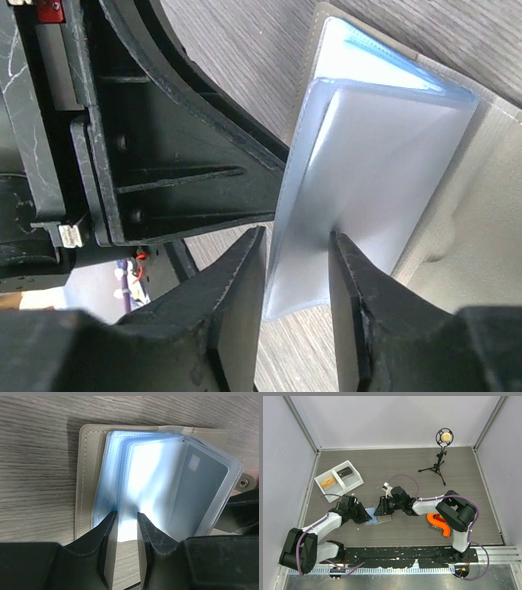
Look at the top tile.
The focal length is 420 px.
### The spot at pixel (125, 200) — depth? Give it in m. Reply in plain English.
Its depth is about 0.164 m.

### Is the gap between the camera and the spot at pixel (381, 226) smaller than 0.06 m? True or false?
false

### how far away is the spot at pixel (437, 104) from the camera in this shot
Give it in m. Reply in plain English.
Somewhere near 0.124 m.

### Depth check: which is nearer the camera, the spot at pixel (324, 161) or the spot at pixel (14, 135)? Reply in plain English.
The closer one is the spot at pixel (324, 161).

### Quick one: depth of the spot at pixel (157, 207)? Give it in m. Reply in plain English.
It's about 0.175 m away.

